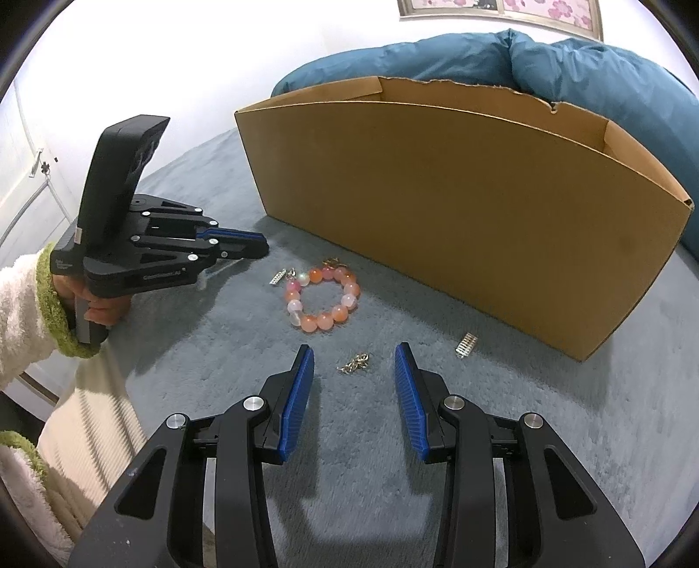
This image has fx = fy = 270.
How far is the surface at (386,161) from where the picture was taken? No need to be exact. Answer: 12 cm.
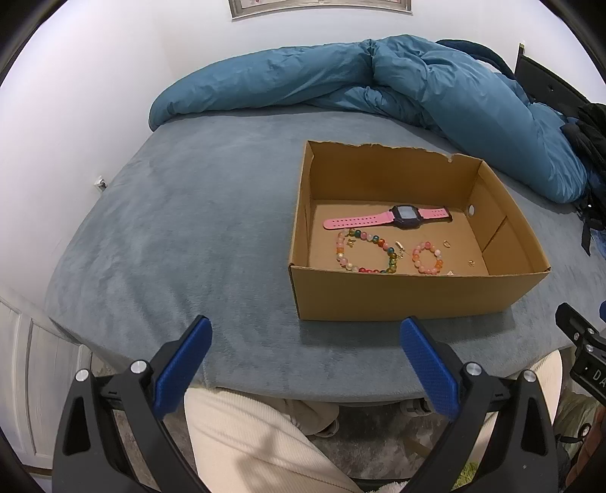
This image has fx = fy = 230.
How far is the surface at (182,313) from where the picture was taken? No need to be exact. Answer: 27 cm.
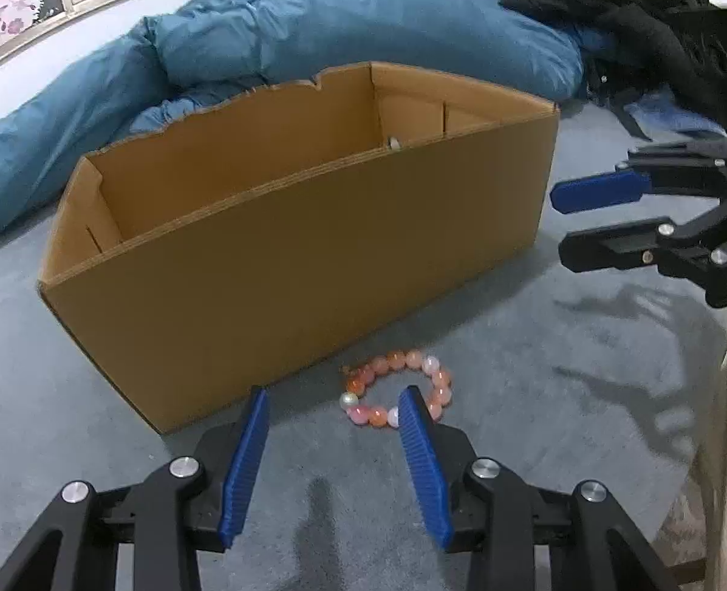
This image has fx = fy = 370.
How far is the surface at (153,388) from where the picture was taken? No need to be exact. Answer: 15 cm.
